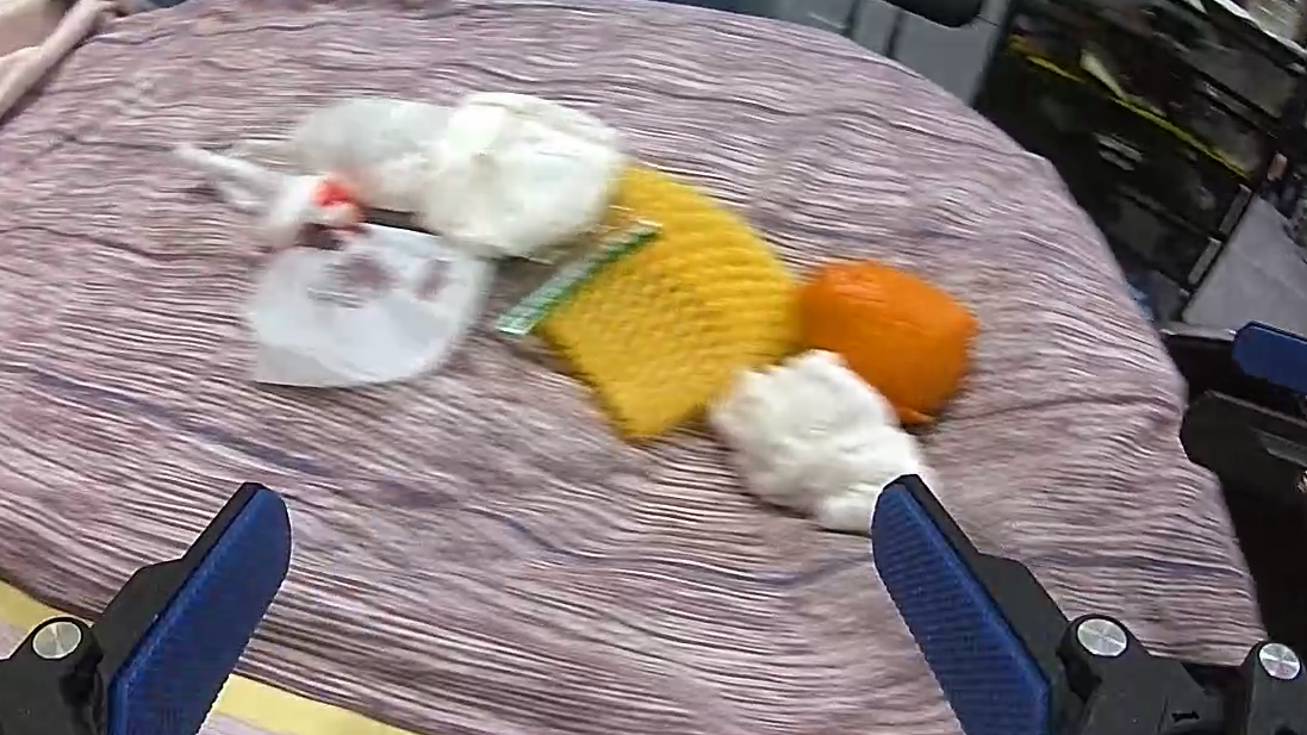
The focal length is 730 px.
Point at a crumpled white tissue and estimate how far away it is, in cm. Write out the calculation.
Position in the image: (815, 441)
Edges: (751, 495), (880, 394)
Size in the image = √((880 - 751)² + (495 - 394)²) = 164 px
Actual size ≈ 5.4 cm
Depth = focal length × actual size / size in the image = 730 × 5.4 / 164 = 24.0 cm
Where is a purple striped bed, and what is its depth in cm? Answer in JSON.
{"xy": [583, 554], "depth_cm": 20.8}
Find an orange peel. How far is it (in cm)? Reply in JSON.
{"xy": [887, 334], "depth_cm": 23.7}
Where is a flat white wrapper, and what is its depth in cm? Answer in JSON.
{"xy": [362, 304], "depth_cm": 22.5}
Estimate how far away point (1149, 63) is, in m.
0.551
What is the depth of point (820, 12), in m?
1.229
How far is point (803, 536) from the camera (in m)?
0.218
